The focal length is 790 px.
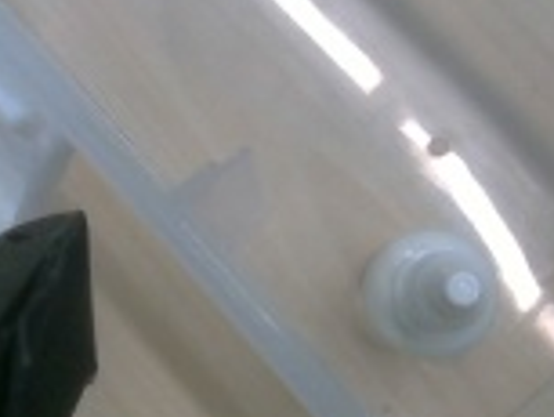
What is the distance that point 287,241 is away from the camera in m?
0.238

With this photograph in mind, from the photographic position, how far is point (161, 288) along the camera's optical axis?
236 mm

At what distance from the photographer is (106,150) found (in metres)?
0.142

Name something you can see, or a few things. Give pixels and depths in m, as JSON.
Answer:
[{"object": "small white knob", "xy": [429, 295], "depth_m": 0.236}]

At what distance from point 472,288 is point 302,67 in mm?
85

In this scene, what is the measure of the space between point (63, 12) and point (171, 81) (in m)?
0.041

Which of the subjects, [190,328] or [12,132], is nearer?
[12,132]

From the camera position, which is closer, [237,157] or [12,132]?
[12,132]

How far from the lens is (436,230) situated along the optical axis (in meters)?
0.239

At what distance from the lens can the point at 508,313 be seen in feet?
0.775

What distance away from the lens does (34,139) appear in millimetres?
148

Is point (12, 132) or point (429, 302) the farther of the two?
point (429, 302)

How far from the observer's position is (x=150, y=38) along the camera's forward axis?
246 mm

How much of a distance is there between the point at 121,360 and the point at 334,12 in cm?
12.5

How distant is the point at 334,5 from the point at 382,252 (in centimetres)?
7.8

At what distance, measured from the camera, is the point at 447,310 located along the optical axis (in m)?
0.236

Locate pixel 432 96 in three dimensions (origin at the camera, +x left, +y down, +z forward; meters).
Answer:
(-0.048, -0.035, 0.244)

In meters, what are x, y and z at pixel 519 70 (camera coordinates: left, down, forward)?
(-0.075, -0.043, 0.245)
